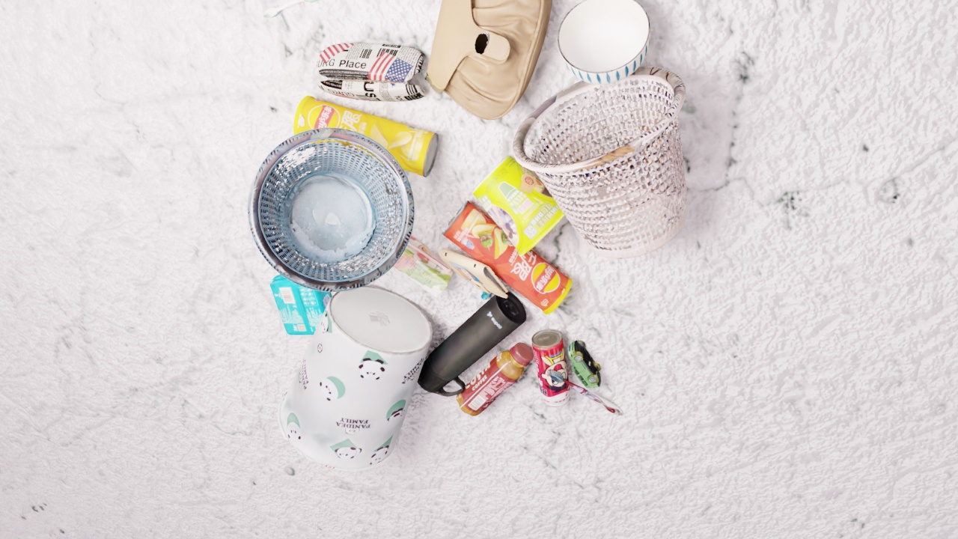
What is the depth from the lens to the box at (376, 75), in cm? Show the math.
Edge pixels: (317, 67), (422, 67)
True size parallel to the image plane ≈ 15.5 cm
Size in the image = 422 − 317 = 105 px
Focal length ≈ 690 px
Distance = focal length × true size / size in the image = 690 × 15.5 / 105 = 101.9 cm
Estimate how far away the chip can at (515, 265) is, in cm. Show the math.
Edge pixels: (454, 218), (562, 302)
True size parallel to the image plane ≈ 21.8 cm
Size in the image = √((562 − 454)² + (302 − 218)²) = 137 px
Distance = focal length × true size / size in the image = 690 × 21.8 / 137 = 109.8 cm
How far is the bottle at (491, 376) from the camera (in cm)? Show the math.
Edge pixels: (462, 411), (529, 346)
True size parallel to the image plane ≈ 16.8 cm
Size in the image = √((529 − 462)² + (411 − 346)²) = 93 px
Distance = focal length × true size / size in the image = 690 × 16.8 / 93 = 124.6 cm
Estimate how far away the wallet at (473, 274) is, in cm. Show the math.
Edge pixels: (441, 248), (507, 297)
True size parallel to the image plane ≈ 13.3 cm
Size in the image = √((507 − 441)² + (297 − 248)²) = 82 px
Distance = focal length × true size / size in the image = 690 × 13.3 / 82 = 111.9 cm
